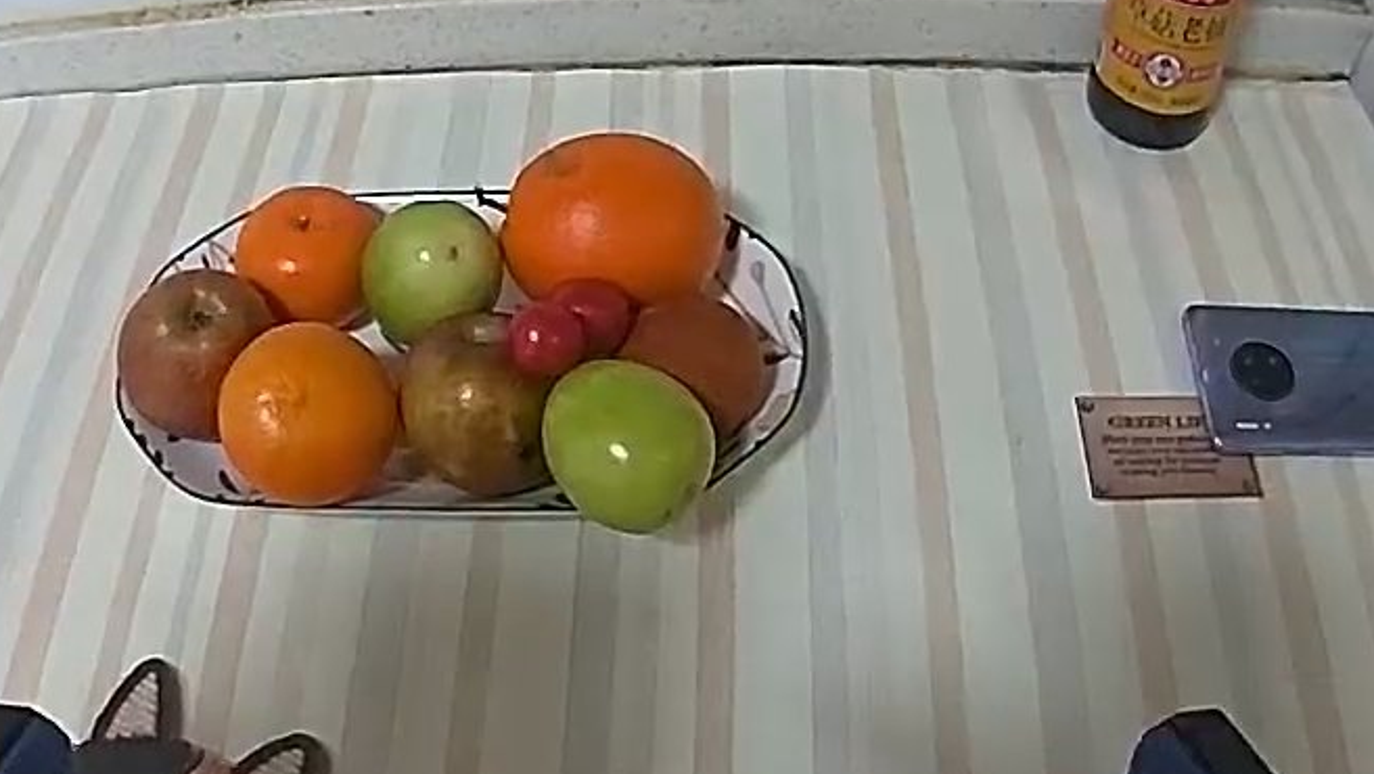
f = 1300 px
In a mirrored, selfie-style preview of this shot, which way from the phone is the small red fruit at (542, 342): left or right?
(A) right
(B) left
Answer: A
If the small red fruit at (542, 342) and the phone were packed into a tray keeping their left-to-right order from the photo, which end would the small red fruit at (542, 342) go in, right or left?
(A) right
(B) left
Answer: B
